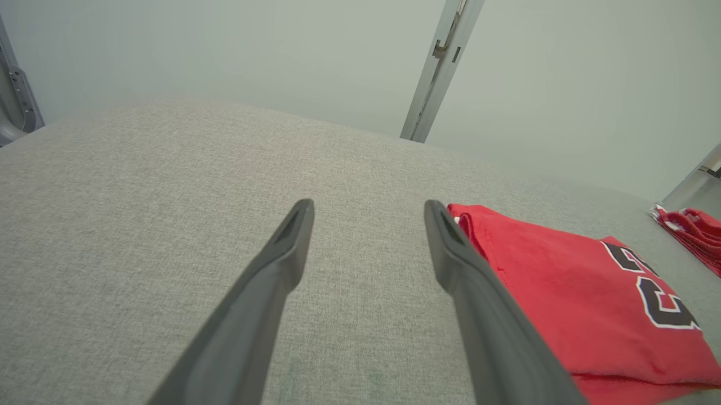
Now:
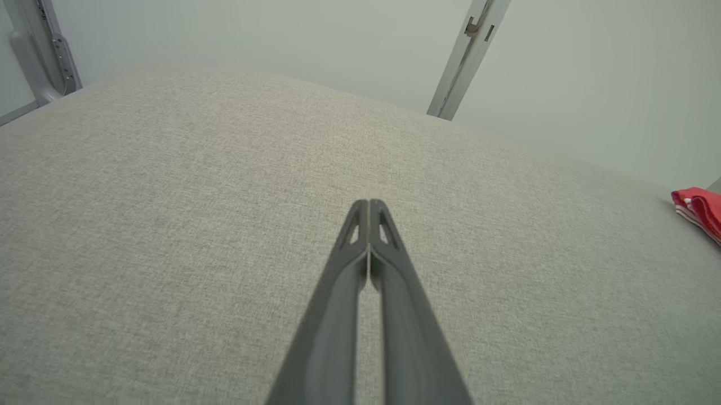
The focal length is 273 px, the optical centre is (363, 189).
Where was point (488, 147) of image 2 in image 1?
[459, 170]
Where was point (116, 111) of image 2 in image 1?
[66, 158]
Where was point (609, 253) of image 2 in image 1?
hidden
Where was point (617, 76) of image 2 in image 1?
[579, 90]
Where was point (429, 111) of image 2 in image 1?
[402, 134]
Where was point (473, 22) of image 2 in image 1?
[440, 45]
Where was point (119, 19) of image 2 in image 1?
[81, 51]
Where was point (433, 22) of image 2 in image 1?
[401, 46]
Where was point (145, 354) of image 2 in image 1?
out of view
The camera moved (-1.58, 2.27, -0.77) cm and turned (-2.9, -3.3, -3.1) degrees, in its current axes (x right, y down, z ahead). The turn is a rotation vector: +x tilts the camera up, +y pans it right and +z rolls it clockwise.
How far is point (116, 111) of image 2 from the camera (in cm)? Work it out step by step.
In image 1: (66, 158)
Lens distortion: too large to triangulate
Depth by eye ≈ 26.2 cm
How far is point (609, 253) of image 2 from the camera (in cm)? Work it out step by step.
In image 1: hidden, so can't triangulate
Depth by eye ≈ 26.8 cm
